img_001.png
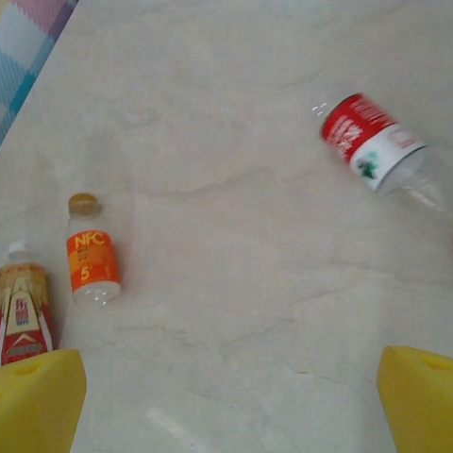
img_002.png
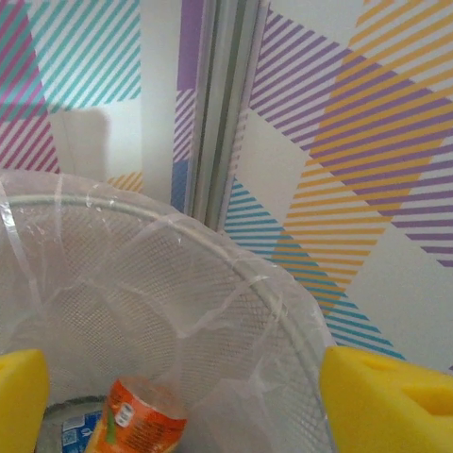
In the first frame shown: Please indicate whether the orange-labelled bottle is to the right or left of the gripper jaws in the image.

left

